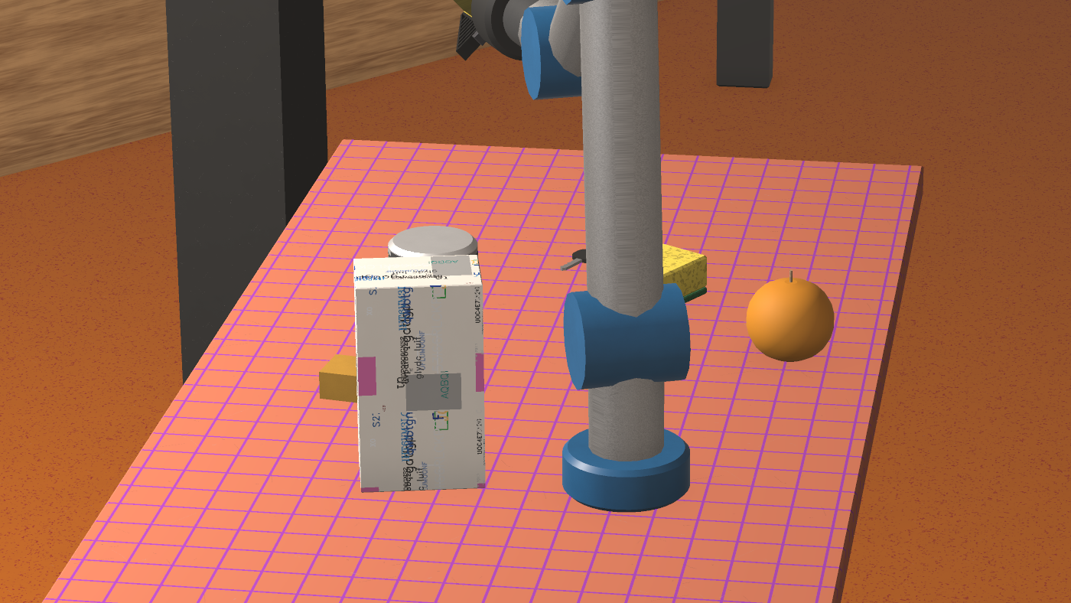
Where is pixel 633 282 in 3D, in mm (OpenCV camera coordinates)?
(73, -14, 2814)

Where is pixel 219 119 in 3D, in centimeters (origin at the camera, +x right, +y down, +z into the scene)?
(-40.6, -23.3, 483.4)

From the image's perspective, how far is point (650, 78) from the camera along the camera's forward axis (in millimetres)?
2782

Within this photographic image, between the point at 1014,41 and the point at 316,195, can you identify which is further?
the point at 1014,41

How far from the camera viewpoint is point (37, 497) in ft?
15.659

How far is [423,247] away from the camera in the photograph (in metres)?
3.082

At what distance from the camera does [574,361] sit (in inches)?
112.35

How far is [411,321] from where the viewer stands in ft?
9.340

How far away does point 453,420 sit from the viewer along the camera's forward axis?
9.445ft

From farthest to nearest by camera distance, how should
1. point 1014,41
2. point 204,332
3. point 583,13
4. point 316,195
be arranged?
point 1014,41
point 204,332
point 316,195
point 583,13

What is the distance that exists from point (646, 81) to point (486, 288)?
55.7 cm

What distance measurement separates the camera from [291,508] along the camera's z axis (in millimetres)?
2870

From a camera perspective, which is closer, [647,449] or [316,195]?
[647,449]

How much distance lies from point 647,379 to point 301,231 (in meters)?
0.678

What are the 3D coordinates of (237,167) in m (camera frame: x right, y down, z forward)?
(-0.384, -0.173, 4.854)

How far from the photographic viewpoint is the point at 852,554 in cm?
459.6

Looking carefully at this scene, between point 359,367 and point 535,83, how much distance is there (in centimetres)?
32.0

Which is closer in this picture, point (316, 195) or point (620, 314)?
point (620, 314)

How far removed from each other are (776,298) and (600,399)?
0.304 meters

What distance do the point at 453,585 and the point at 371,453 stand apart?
0.181 metres

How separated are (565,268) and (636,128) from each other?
0.564 meters

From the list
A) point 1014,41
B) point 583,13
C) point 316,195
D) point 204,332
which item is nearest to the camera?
point 583,13

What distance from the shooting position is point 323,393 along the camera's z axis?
3.068m
